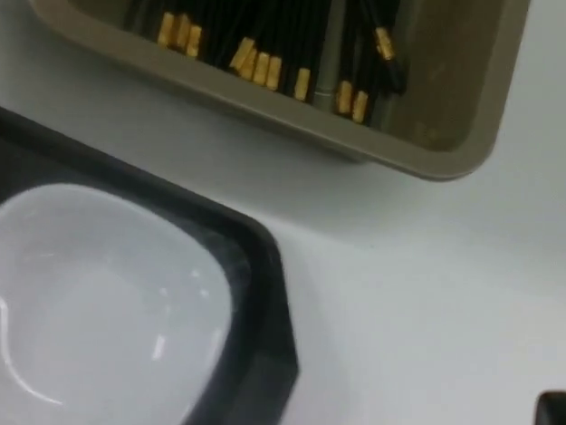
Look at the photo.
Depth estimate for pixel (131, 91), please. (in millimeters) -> 453 mm.
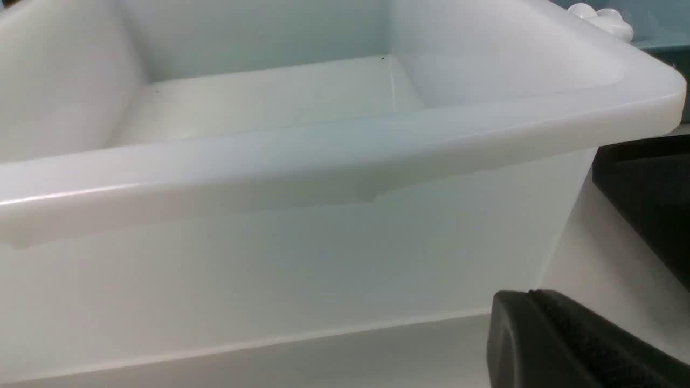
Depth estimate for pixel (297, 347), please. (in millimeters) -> 283 mm.
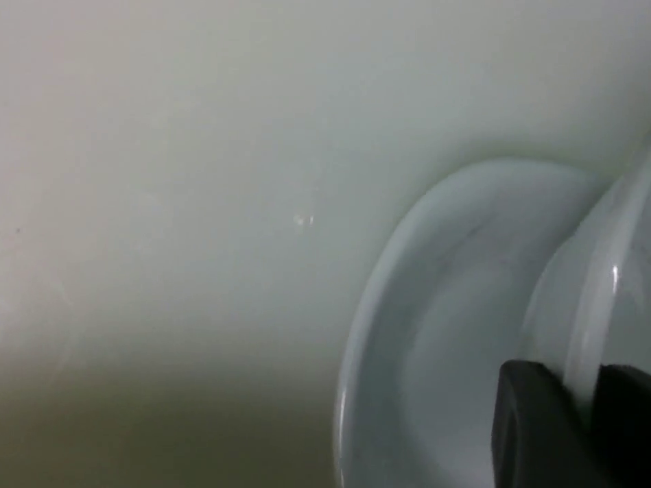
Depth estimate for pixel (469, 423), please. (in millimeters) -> 193 mm.
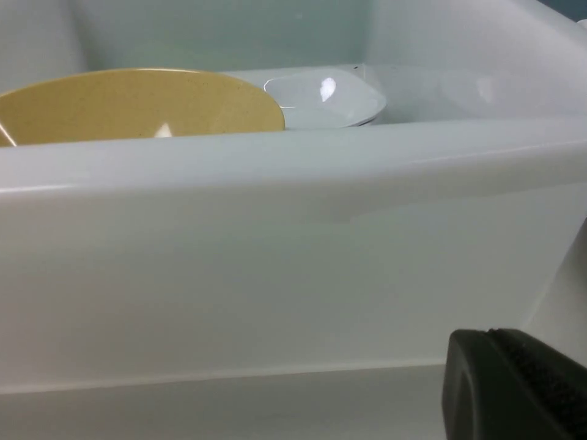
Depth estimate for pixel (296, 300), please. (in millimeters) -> 247 mm.
